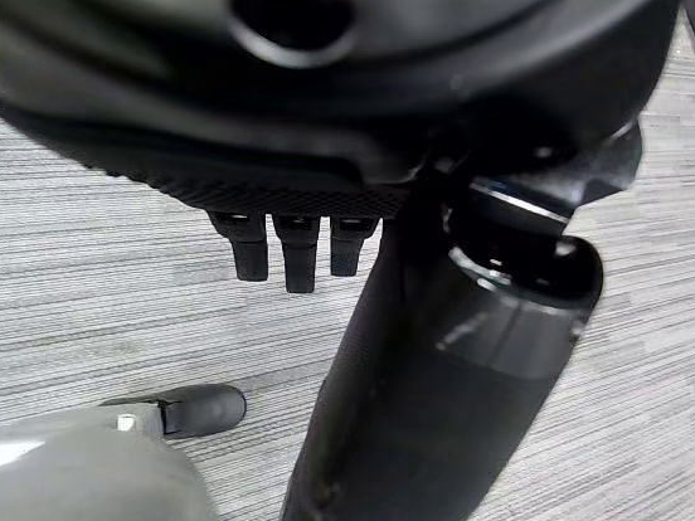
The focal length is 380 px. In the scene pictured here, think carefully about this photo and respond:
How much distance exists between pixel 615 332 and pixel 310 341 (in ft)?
2.358

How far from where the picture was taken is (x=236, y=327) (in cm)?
56.0

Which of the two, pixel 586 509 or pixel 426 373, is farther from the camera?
pixel 586 509

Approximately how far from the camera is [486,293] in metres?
0.063

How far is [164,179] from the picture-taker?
0.233 feet

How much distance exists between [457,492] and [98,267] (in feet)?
1.907

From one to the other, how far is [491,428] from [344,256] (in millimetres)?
90

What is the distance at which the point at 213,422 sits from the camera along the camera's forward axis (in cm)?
49.5

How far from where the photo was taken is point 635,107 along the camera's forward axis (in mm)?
59

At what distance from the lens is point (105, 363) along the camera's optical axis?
0.509 meters

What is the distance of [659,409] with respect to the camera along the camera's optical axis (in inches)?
34.22

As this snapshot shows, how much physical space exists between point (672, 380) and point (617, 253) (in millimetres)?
335

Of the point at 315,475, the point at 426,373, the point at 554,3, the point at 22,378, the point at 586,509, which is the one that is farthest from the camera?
the point at 586,509

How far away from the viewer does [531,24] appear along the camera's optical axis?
4.8 cm

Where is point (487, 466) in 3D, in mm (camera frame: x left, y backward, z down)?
(-29, -76, 42)

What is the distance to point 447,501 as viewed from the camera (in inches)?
3.19

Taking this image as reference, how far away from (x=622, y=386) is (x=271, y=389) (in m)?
0.781

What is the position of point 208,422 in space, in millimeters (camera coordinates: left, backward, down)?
(183, -492, 214)

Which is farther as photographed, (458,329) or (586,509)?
(586,509)

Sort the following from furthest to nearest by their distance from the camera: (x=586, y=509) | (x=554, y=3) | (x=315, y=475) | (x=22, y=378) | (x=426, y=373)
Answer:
(x=586, y=509), (x=22, y=378), (x=315, y=475), (x=426, y=373), (x=554, y=3)

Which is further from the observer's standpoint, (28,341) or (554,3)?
(28,341)

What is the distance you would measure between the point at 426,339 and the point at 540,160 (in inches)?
1.39

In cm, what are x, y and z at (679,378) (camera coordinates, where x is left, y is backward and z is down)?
(-80.5, -91.4, 28.6)
